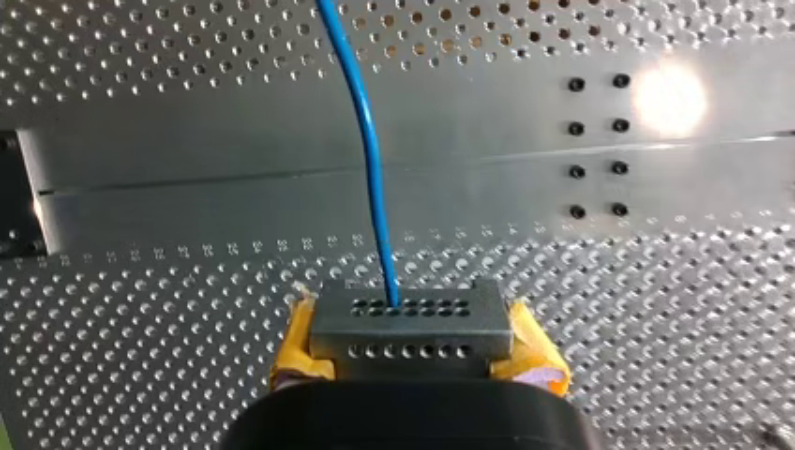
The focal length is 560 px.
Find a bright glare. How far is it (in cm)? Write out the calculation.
Pixel: (668, 98)
Edge pixels: (643, 73), (698, 127)
Size in the image = √((698 − 643)² + (127 − 73)²) = 77 px
True size ≈ 5.5 cm
Depth = focal length × true size / size in the image = 560 × 5.5 / 77 = 40.0 cm
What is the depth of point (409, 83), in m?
0.41
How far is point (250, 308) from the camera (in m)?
0.46
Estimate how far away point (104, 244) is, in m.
0.45
